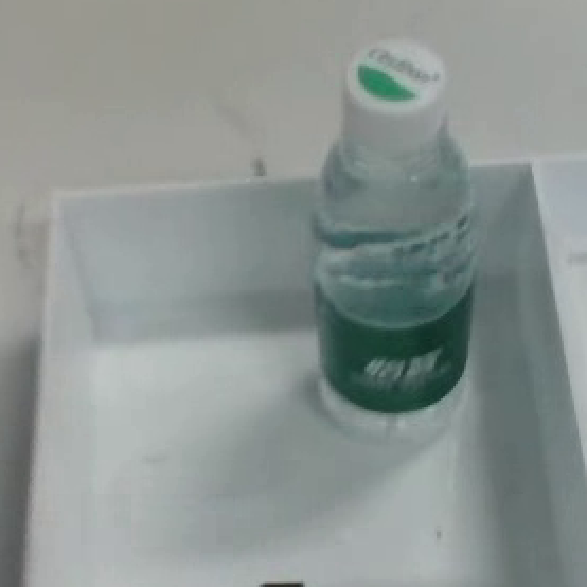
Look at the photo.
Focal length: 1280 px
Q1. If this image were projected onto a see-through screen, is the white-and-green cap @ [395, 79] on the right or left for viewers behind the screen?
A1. left

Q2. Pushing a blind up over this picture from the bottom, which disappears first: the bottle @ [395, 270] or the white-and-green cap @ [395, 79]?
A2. the bottle

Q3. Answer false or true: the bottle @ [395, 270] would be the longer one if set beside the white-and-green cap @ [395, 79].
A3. true

